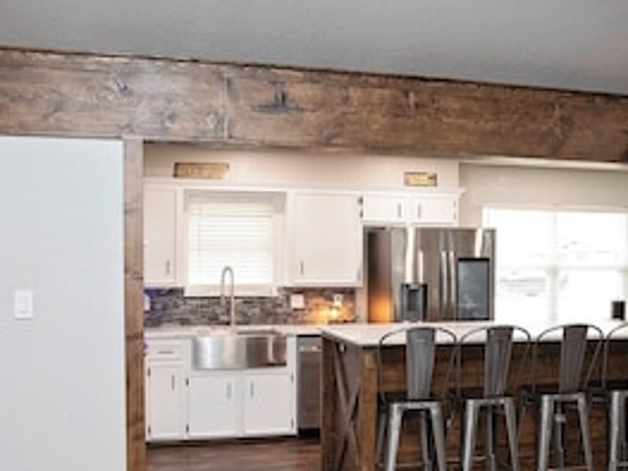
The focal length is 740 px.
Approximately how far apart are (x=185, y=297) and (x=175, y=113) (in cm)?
320

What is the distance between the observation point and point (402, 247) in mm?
6374

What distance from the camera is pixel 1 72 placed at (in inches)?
130

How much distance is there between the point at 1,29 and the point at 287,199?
3406mm

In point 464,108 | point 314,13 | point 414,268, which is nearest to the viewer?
point 314,13

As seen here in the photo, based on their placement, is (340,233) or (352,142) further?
(340,233)

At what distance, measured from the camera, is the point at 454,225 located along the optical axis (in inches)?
261

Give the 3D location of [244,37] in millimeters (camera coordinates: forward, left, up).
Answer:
(3343, 298, 862)

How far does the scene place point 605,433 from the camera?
4.56 metres

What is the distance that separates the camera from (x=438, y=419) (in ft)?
12.9

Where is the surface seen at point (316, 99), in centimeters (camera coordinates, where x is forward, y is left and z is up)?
(363, -2, 65)

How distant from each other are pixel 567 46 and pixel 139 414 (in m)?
2.68

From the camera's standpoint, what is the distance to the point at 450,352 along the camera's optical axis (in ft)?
14.0

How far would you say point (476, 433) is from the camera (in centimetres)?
436

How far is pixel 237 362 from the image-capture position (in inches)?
234

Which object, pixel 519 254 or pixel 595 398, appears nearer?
pixel 595 398

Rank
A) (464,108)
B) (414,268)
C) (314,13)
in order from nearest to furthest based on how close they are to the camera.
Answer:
(314,13), (464,108), (414,268)

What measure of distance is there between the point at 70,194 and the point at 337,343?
190 centimetres

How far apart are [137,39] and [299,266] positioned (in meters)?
3.35

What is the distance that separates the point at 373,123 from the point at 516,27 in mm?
796

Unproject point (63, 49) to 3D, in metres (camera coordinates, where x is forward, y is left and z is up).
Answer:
(3.34, 1.09, 0.80)

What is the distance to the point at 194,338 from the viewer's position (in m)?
5.91

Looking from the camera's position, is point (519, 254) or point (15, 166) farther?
point (519, 254)
